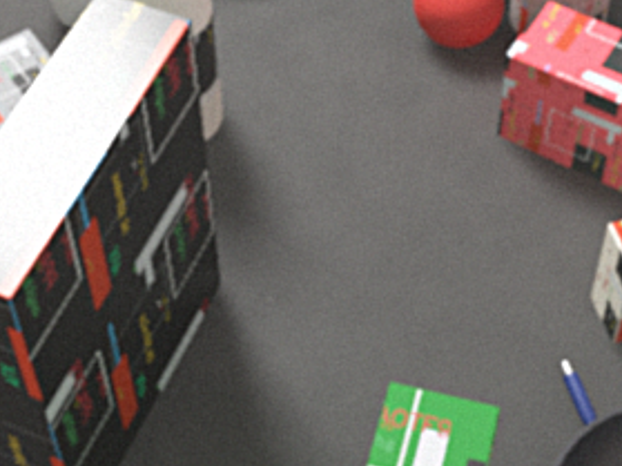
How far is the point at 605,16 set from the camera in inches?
46.68

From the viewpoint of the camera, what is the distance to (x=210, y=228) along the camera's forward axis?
1.01 m

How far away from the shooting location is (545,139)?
3.670 feet

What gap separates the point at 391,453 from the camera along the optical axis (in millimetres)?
829

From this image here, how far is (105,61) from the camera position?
0.84 m

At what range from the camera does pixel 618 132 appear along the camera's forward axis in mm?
1069

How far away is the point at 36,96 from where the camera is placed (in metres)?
0.82
